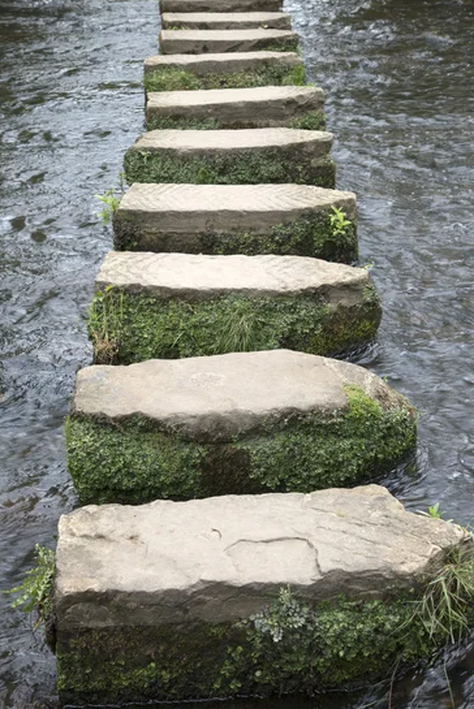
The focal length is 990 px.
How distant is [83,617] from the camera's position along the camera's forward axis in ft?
10.9

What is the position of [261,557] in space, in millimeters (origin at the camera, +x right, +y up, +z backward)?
(85, -717, -3507)

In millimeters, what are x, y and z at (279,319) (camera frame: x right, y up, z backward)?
(222, 184, -5207)

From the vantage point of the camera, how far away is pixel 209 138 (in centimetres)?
686

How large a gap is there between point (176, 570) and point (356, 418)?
49.1 inches

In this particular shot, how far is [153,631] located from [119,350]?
2.11m

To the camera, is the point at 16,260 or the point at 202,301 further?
the point at 16,260

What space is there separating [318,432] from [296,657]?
113 centimetres

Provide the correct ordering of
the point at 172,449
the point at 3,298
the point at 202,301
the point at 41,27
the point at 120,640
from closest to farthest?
the point at 120,640 → the point at 172,449 → the point at 202,301 → the point at 3,298 → the point at 41,27

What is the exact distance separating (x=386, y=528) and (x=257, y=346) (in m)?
1.74

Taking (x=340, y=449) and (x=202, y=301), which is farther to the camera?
(x=202, y=301)

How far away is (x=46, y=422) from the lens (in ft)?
16.8

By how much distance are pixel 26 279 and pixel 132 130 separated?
3.11 metres

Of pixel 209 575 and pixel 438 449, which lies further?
pixel 438 449

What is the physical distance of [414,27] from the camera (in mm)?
12247

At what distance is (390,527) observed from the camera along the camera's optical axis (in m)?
3.66

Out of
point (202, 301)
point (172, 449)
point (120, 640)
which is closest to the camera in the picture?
point (120, 640)

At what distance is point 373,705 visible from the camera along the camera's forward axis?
3426 millimetres

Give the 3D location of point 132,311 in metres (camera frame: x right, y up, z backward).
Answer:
(-0.55, 0.22, -5.20)

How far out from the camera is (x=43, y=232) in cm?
731

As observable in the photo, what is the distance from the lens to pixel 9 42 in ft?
39.8

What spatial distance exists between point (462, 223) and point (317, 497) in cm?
381

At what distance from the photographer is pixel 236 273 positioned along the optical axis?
5.33m
